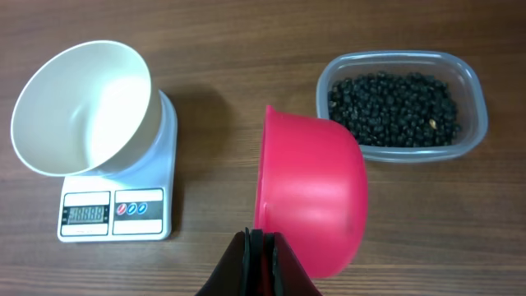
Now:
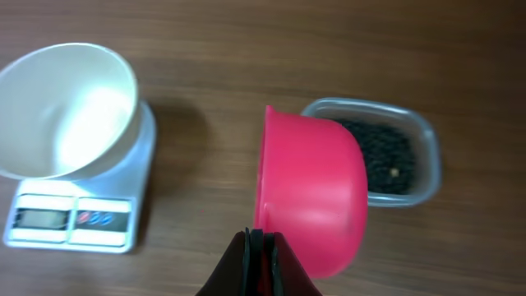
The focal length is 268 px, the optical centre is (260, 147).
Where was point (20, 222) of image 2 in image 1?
[67, 219]
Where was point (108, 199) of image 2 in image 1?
[141, 190]
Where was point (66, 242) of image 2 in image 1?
[110, 234]
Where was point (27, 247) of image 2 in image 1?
[77, 241]
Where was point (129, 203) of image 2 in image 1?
[161, 191]
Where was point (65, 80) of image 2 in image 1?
[85, 80]
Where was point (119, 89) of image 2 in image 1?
[136, 81]
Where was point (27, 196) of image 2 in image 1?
[70, 195]
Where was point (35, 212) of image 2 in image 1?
[79, 209]
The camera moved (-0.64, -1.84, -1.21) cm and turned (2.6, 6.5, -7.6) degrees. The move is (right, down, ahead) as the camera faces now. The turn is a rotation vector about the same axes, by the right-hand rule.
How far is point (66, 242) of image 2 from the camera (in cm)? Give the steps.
Same point in image 1: (110, 234)
Lens distortion: small
With the camera's turn undone = (110, 234) rotated by (-2.6, -6.5, 7.6) degrees = (52, 230)
Parallax in x = 52 − 66 = -14 px
Pixels from centre = 52 − 260 = -208 px
Depth = (focal length × move right − pixels from centre × move ahead) / parallax = (268 × (-0.64) − (-208) × (-1.21)) / (-14) = (-171.52 − 251.68) / (-14) = -423.2 / (-14) = 30.2 cm
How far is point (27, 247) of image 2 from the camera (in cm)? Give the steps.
Same point in image 1: (77, 241)
Lens distortion: small
With the camera's turn undone = (77, 241) rotated by (-2.6, -6.5, 7.6) degrees = (12, 234)
Parallax in x = 12 − 27 = -15 px
Pixels from centre = 12 − 260 = -248 px
Depth = (focal length × move right − pixels from centre × move ahead) / parallax = (268 × (-0.64) − (-248) × (-1.21)) / (-15) = (-171.52 − 300.08) / (-15) = -471.6 / (-15) = 31.4 cm
